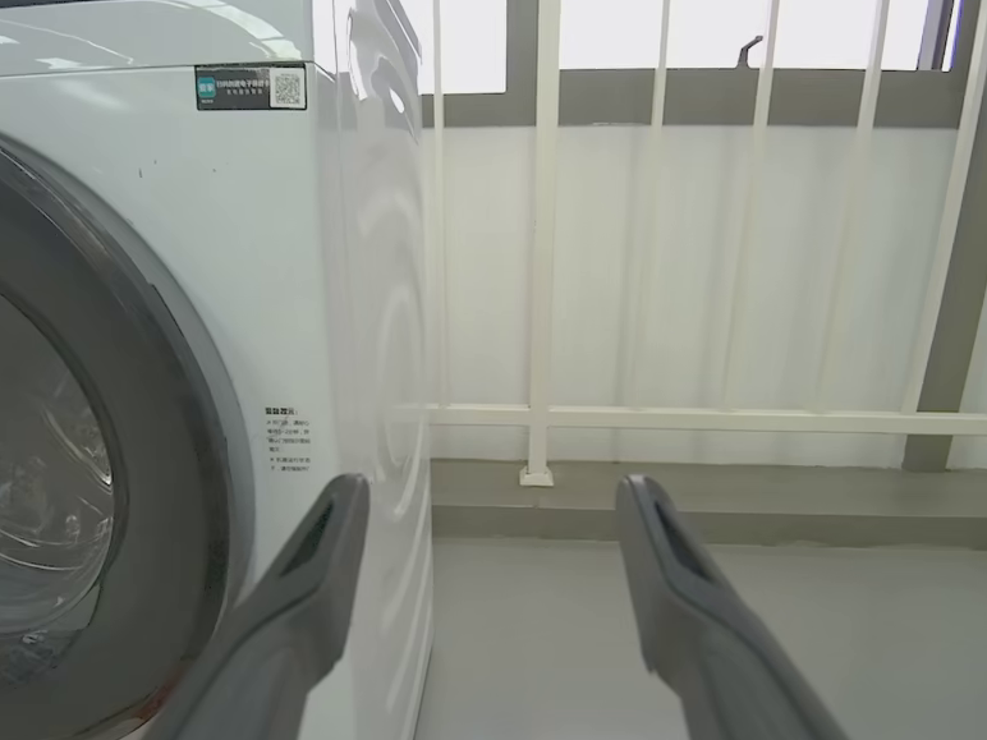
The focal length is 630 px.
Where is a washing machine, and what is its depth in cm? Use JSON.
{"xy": [38, 183], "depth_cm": 34.9}
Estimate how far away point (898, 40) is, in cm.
109.5
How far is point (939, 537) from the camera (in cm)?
119.0
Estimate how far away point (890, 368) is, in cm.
126.3
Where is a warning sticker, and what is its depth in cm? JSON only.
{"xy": [288, 432], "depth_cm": 42.0}
